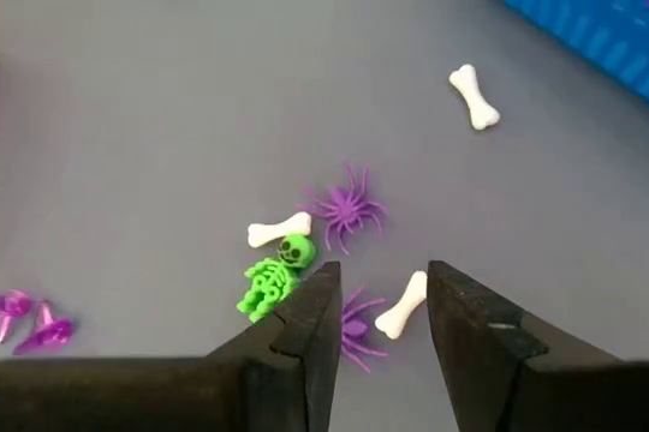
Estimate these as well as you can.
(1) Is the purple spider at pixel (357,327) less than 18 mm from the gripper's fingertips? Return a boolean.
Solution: false
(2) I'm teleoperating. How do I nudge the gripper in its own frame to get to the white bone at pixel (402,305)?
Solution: 6 mm right, 20 mm down and 19 mm forward
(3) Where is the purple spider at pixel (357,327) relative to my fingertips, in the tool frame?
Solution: 9 mm left, 29 mm down and 18 mm forward
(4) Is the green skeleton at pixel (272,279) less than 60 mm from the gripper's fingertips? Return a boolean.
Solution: true
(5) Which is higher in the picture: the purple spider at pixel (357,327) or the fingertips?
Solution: the fingertips
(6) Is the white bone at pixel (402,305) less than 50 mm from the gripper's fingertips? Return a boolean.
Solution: true
